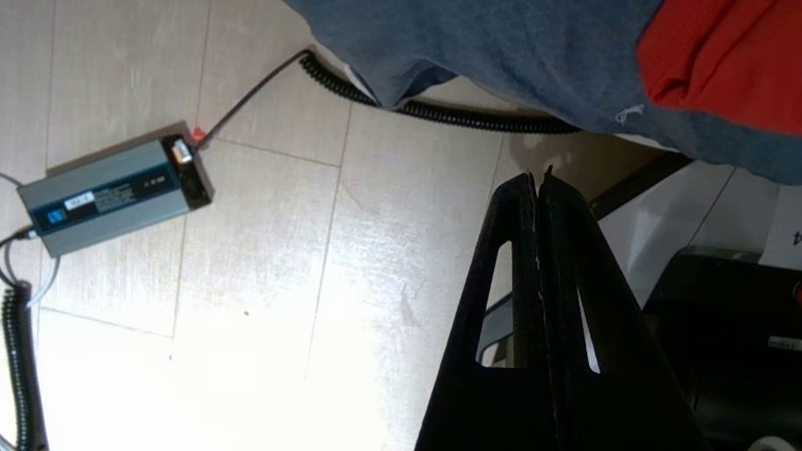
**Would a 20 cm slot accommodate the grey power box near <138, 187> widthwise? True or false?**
true

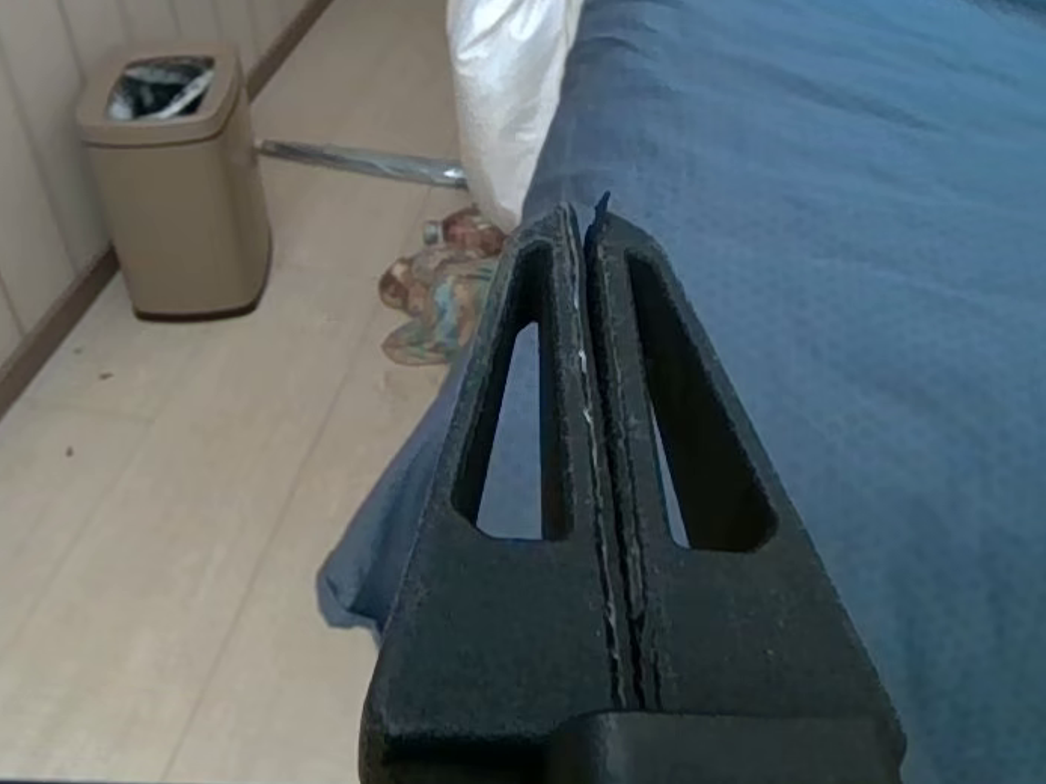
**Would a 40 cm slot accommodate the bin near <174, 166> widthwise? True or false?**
true

